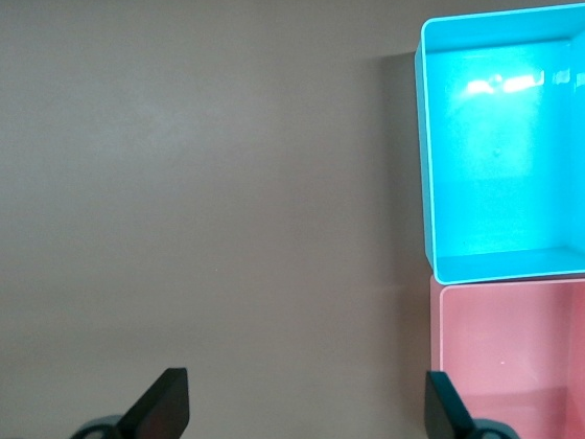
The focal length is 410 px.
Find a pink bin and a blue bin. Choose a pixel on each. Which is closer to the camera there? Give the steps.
Pink bin: at (528, 350), depth ≈ 63.6 cm
Blue bin: at (523, 89), depth ≈ 57.1 cm
Comparison: 57.1 < 63.6
Closer to the camera: blue bin
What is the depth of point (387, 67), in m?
0.57
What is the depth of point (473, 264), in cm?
57.0
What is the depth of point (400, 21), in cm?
55.7
